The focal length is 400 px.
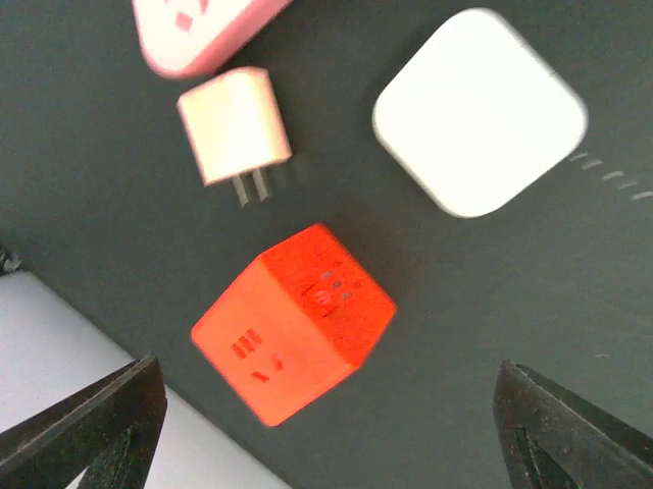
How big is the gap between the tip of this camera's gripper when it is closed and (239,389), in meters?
0.09

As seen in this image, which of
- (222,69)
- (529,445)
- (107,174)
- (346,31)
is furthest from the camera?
(107,174)

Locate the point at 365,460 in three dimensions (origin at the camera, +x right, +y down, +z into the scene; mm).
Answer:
(23, 130, 242)

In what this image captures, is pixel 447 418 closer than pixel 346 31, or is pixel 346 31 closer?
pixel 346 31

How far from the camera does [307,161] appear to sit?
0.20 m

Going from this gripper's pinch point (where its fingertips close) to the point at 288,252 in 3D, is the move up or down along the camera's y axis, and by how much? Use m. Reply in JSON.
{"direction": "up", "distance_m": 0.031}

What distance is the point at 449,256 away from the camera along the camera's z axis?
18.3 centimetres

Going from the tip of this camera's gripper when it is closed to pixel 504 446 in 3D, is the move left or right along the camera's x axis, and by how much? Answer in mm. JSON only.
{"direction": "right", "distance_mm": 39}

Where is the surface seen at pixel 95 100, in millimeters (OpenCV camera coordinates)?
(-145, -92, 247)

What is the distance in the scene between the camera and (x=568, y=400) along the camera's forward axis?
7.0 centimetres

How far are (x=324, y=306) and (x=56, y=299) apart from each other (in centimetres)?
30.7

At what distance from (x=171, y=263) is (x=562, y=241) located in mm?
221

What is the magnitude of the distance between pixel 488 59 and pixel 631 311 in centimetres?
11.4

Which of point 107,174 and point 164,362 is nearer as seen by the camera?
point 107,174

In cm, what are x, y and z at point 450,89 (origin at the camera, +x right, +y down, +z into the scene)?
(4.5, -5.9, 14.7)

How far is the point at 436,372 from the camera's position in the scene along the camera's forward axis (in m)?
0.20

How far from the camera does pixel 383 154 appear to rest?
18.2cm

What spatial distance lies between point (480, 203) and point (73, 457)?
145 millimetres

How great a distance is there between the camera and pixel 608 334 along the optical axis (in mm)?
165

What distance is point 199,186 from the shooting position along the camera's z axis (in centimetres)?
23.3

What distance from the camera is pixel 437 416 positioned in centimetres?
21.1

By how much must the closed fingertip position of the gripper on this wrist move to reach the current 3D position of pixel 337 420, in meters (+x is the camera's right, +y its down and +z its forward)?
(0.005, 0.071, 0.146)

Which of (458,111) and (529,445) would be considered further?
(458,111)

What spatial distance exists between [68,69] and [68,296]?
177mm

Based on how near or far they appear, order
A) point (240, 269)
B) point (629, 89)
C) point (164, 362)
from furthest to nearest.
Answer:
1. point (164, 362)
2. point (240, 269)
3. point (629, 89)

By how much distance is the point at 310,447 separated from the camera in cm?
25.9

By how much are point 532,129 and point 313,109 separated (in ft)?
0.31
